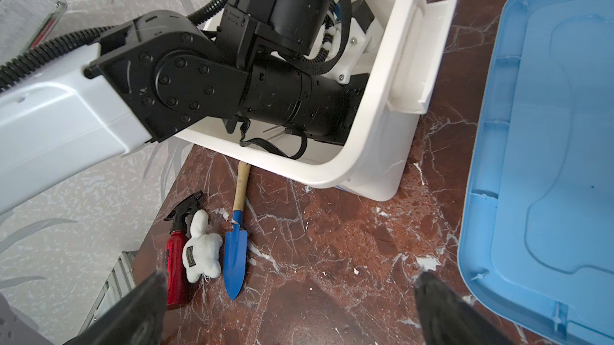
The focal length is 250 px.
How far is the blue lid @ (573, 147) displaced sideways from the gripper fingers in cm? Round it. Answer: 26 centimeters right
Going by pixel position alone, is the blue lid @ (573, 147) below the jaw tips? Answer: no
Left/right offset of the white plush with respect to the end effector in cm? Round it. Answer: 14 centimeters left
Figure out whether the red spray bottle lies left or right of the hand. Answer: left
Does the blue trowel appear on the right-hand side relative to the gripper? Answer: no
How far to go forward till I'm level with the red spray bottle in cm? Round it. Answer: 24 centimeters
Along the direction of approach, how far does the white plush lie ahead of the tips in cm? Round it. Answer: 23 centimeters
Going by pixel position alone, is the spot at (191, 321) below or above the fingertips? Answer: below
